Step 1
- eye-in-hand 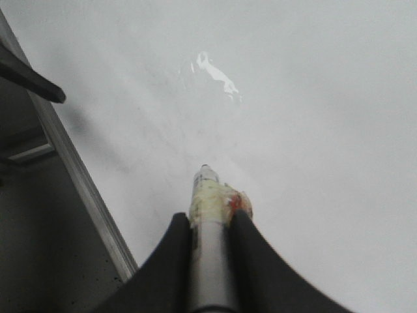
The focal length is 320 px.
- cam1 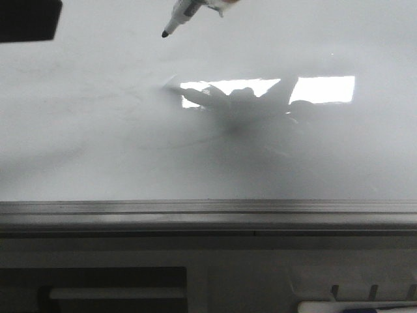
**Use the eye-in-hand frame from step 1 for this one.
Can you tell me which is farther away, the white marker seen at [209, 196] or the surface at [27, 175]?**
surface at [27, 175]

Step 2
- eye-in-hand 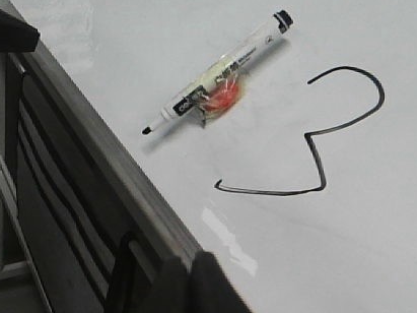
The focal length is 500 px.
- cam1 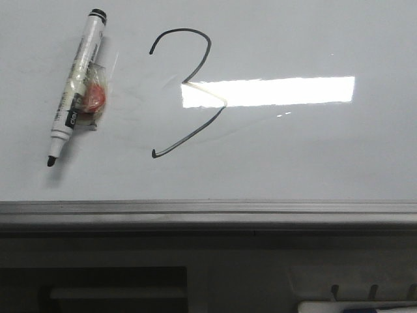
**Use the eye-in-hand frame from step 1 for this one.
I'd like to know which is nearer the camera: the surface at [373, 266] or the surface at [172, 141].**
surface at [373, 266]

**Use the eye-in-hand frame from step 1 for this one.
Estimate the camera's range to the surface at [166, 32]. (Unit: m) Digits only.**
0.280

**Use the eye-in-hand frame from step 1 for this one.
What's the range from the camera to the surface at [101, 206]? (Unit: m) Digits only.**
0.297

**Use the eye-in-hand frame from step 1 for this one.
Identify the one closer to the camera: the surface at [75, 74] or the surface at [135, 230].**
surface at [135, 230]

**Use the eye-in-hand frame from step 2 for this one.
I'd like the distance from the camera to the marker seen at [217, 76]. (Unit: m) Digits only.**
0.368

